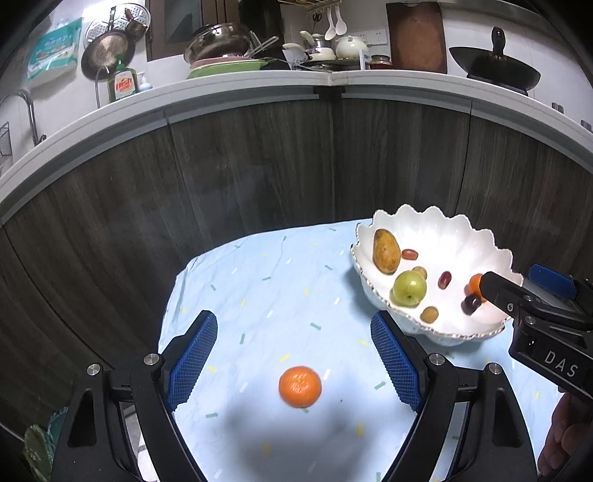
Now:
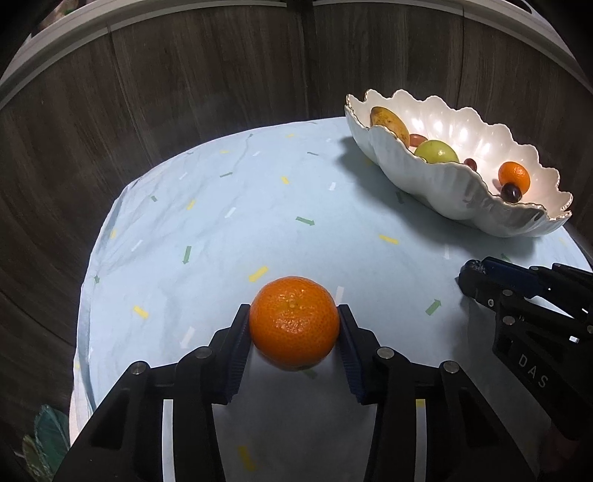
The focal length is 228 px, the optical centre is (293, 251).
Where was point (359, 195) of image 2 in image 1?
[352, 309]
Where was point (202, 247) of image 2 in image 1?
[252, 336]
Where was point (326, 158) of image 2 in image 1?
[336, 274]
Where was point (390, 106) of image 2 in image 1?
[392, 225]
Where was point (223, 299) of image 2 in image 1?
[264, 369]
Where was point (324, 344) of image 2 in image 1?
[312, 398]
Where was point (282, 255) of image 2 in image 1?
[299, 348]
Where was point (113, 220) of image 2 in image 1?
[181, 298]
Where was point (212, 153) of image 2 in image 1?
[255, 252]
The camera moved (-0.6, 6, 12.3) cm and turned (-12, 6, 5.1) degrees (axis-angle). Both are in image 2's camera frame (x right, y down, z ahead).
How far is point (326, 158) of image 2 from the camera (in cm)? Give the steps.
Same point in image 1: (336, 274)
Lens distortion: too large to triangulate
Depth by eye ≈ 24.2 cm
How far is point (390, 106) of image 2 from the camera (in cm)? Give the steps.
Same point in image 1: (392, 225)
Lens distortion: too large to triangulate
Depth by eye ≈ 25.1 cm
